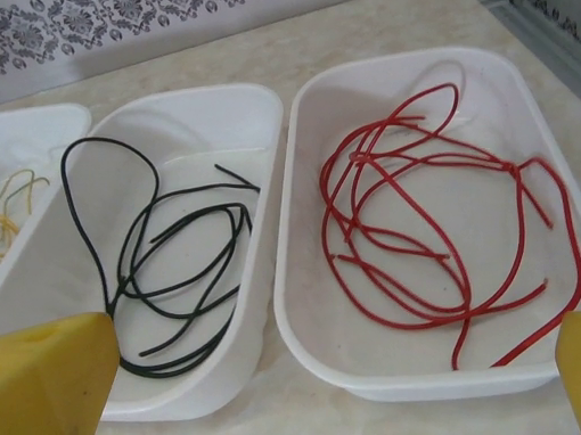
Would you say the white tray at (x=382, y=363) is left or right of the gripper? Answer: Right.
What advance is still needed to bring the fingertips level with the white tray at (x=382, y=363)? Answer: 4.4 in.
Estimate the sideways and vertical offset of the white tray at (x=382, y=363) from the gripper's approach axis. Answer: 1.0 in to the right, 5.5 in down.
